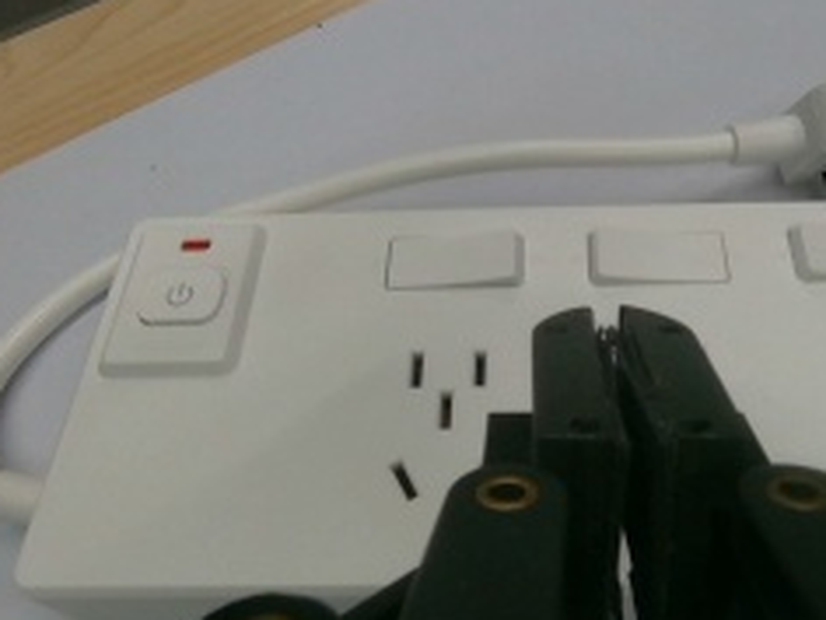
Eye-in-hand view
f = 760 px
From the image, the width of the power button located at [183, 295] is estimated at 1.8 cm.
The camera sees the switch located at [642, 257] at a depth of 16.4 cm.
